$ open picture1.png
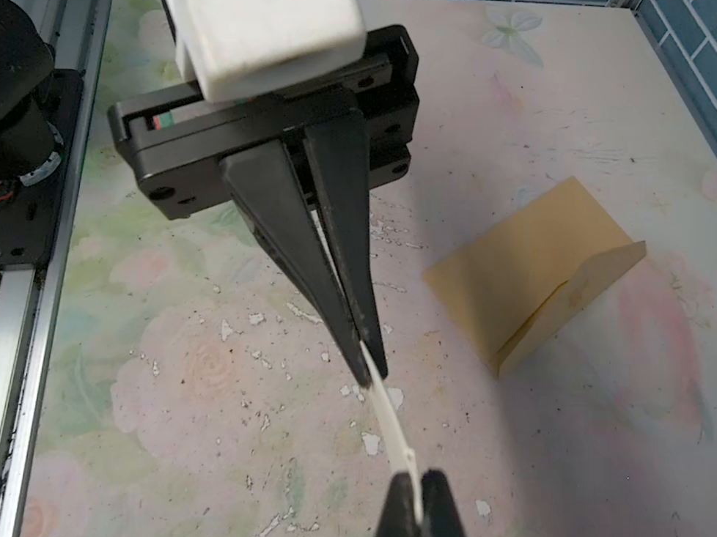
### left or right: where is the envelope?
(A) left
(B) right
B

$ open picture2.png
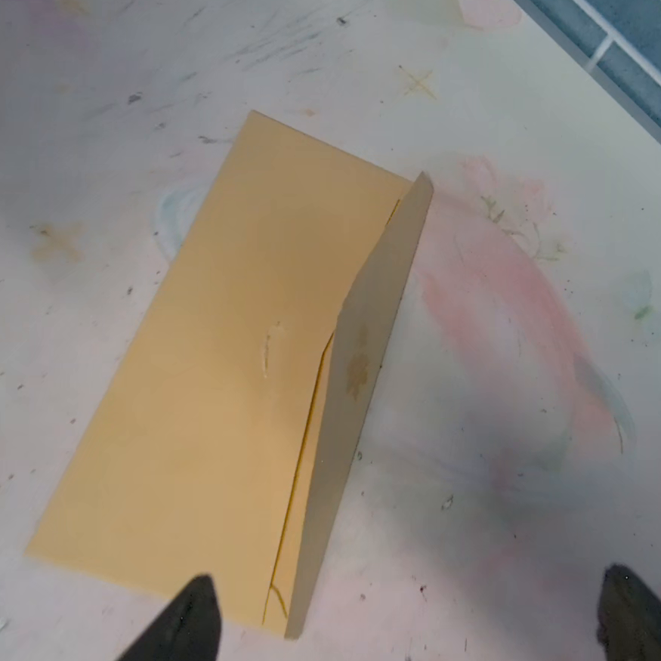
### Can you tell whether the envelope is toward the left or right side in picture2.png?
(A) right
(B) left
B

